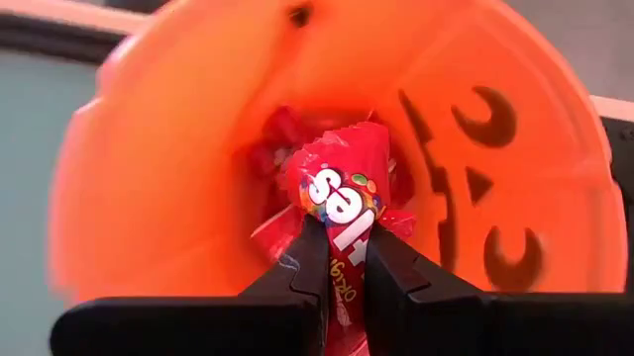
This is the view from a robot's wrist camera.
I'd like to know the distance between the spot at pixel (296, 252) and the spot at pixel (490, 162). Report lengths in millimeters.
123

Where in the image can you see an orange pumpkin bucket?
(515, 148)

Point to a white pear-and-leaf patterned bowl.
No white pear-and-leaf patterned bowl in this image

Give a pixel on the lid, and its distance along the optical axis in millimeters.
Lid not found

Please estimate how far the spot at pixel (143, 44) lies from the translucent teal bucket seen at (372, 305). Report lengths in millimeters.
No translucent teal bucket in view

